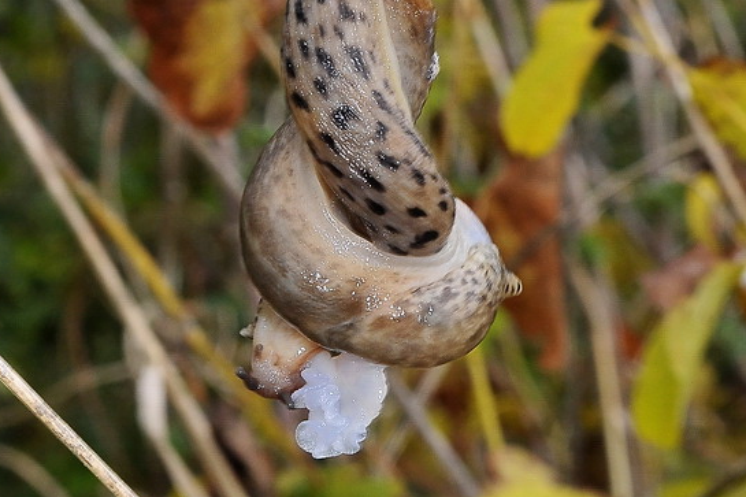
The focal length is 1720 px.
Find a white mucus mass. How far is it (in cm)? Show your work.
Location: (338, 403)
Endpoints: (316, 459), (356, 356)
Apparent size = √((356 − 316)² + (459 − 356)²) = 110 px
Actual size ≈ 1.7 cm
Distance from the camera = focal length × actual size / apparent size = 1720 × 1.7 / 110 = 26.6 cm
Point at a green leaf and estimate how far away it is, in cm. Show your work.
Location: (678, 359)
Endpoints: (644, 438), (720, 263)
Apparent size = √((720 − 644)² + (438 − 263)²) = 191 px
Actual size ≈ 4.1 cm
Distance from the camera = focal length × actual size / apparent size = 1720 × 4.1 / 191 = 36.9 cm
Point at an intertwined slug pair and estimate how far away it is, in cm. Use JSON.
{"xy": [364, 162], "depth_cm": 25.5}
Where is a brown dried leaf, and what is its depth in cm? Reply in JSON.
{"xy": [207, 18], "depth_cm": 40.7}
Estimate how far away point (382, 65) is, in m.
0.255
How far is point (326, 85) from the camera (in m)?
0.255
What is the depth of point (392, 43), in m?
0.257
